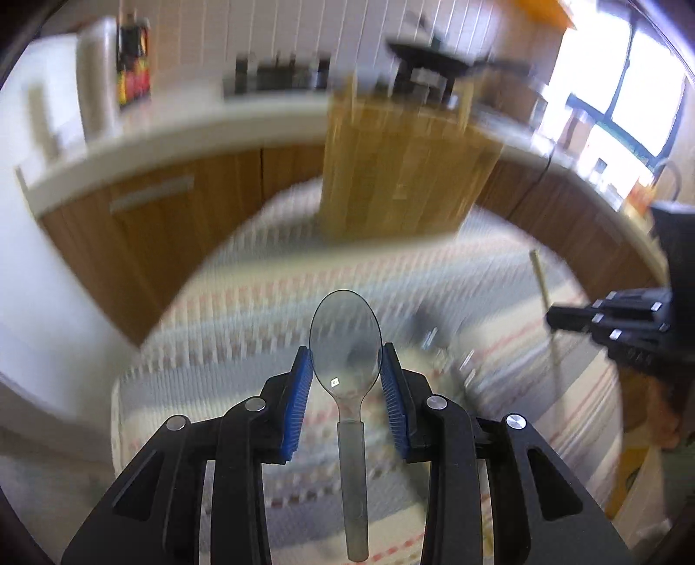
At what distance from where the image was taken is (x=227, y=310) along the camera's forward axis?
0.225 m

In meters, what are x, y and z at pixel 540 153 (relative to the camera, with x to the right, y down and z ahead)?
(0.556, -0.389, 0.547)

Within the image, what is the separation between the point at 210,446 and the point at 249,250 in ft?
0.777

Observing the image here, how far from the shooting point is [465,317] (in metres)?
0.263

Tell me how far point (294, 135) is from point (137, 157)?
0.219m

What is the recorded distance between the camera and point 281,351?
0.212m

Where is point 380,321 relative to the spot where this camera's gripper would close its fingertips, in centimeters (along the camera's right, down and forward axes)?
(3.1, -0.4, 11.4)

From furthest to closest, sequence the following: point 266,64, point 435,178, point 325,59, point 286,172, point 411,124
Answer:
1. point 325,59
2. point 266,64
3. point 286,172
4. point 435,178
5. point 411,124

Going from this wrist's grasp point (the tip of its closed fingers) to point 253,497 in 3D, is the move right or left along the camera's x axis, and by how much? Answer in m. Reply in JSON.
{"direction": "left", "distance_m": 0.021}

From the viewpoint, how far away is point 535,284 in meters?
0.318

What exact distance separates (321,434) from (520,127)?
131.3 cm

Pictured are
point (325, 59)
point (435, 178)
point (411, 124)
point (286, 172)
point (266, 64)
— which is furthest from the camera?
point (325, 59)

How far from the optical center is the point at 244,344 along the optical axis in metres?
0.210

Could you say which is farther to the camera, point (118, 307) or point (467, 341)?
point (118, 307)

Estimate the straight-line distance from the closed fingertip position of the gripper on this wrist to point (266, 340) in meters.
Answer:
0.110

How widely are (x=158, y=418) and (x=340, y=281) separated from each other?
0.700ft

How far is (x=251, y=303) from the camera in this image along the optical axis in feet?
0.771

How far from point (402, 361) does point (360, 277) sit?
0.316 ft

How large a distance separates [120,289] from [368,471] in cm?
51.6

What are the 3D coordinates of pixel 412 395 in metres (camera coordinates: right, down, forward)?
(0.022, 0.037, 0.085)

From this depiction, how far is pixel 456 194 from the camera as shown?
0.270 metres

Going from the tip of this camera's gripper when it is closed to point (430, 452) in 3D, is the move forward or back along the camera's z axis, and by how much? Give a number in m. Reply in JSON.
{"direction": "back", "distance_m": 0.065}

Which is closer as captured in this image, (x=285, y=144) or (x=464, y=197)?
(x=464, y=197)

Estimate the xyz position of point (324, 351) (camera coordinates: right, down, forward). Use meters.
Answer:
(-0.011, 0.030, 0.126)

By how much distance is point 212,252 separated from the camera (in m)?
0.431

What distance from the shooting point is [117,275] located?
0.353 m
